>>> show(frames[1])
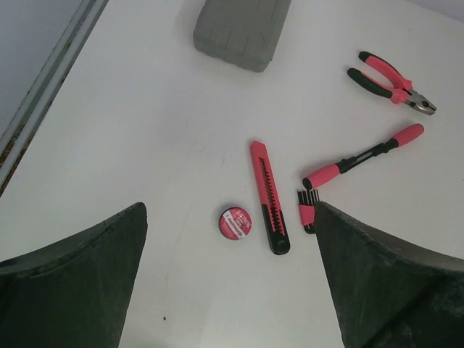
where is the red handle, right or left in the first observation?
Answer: Right.
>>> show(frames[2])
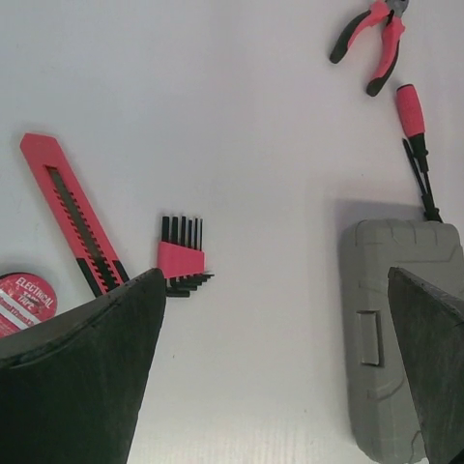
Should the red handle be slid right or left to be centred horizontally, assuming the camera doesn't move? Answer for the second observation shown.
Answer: Left.
